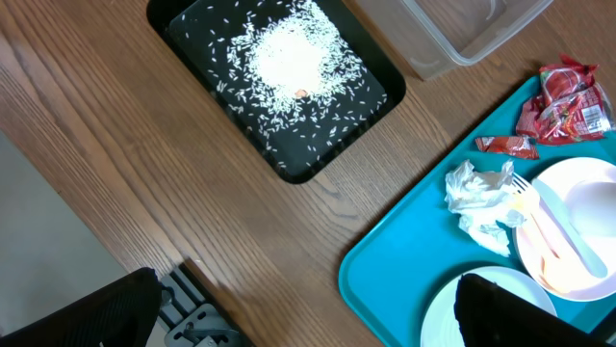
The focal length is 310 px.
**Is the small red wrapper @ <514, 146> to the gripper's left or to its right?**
Right.

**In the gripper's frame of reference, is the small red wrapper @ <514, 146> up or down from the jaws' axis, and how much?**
2.7 inches down.

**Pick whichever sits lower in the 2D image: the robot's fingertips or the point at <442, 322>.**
The point at <442, 322>.

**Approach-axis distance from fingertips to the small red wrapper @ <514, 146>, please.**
Approximately 11.7 inches.

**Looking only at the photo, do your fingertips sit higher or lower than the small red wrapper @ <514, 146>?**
Lower.

